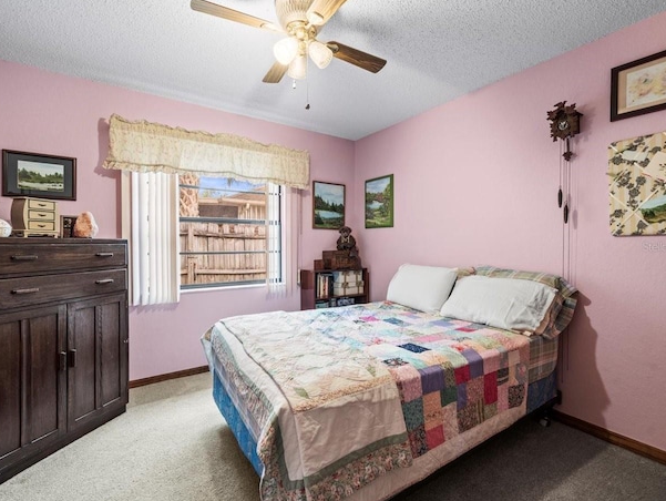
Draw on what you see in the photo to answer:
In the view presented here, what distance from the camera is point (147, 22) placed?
1.95 m

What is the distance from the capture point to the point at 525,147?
96.2 inches

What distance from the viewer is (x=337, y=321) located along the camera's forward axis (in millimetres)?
2346

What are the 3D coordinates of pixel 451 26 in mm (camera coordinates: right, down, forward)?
(721, -1361, 1941)

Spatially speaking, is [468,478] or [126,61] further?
[126,61]

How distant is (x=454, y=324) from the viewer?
90.7 inches

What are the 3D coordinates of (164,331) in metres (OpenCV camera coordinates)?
(-1.54, 0.74, 3.03)

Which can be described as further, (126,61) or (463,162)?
(463,162)

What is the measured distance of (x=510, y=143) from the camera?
2.54 m

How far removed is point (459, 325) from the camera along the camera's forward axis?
2266 mm

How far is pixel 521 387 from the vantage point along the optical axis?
1.91 metres

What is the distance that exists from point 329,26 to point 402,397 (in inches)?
82.8

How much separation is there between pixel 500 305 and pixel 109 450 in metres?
2.64

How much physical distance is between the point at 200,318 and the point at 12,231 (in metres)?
1.53

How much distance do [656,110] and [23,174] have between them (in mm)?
4194

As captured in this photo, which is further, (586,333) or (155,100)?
(155,100)

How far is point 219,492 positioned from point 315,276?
7.26ft

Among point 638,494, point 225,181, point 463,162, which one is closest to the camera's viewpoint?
point 638,494

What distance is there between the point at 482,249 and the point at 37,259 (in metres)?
3.12

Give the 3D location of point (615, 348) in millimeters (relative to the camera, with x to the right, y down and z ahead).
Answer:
(1783, 617, 2017)

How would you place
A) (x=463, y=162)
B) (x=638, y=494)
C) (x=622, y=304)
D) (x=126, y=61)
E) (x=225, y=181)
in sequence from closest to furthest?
1. (x=638, y=494)
2. (x=622, y=304)
3. (x=126, y=61)
4. (x=463, y=162)
5. (x=225, y=181)

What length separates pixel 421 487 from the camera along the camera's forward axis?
1.56 m

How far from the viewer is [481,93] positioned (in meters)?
2.73
